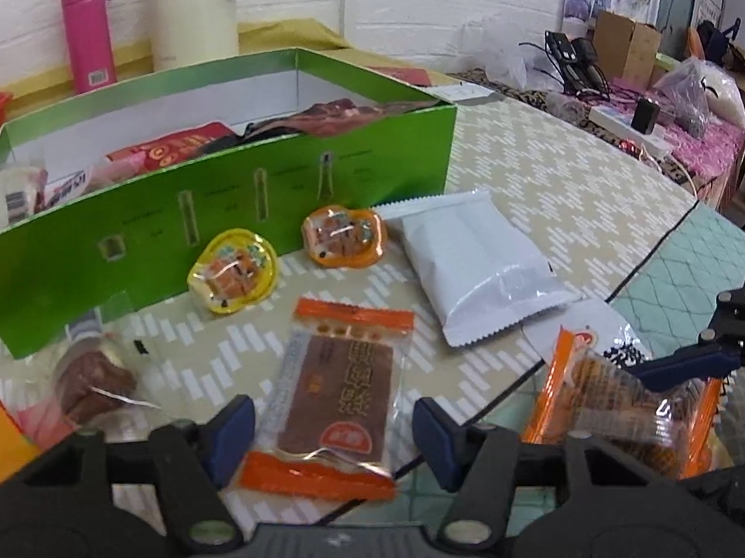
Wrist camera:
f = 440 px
Q1. Looking at the picture, what's the actual width of the dried-meat pack at pixel [333, 408]? Reply in plain English.
A1. A grasp on the dried-meat pack at pixel [333, 408] requires a jaw opening of about 0.051 meters.

Q2. How far off is the green box from whoever took this picture? Reply in plain English.
A2. From the viewpoint of this photo, the green box is 0.158 meters away.

Q3. How far apart are the green box at pixel [34, 274] and the dried-meat pack at pixel [333, 408] in real space, point to point? Reply in plain English.
A3. As the crow flies, the green box at pixel [34, 274] to the dried-meat pack at pixel [333, 408] is 0.143 meters.

Q4. Of the two, the pink bottle and the dried-meat pack at pixel [333, 408], which one is farther back? Reply in plain English.
A4. Between the pink bottle and the dried-meat pack at pixel [333, 408], the object deeper in the scene is the pink bottle.

